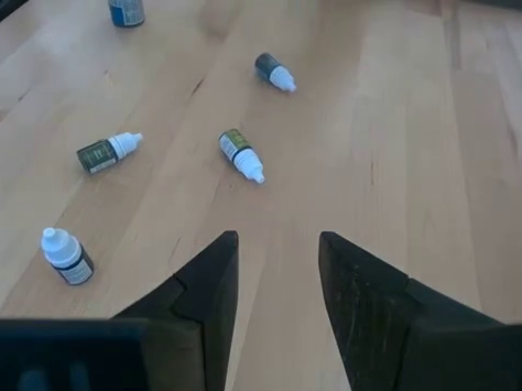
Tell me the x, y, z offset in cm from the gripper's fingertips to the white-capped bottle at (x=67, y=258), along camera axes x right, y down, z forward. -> [-10.5, 1.4, 8.1]
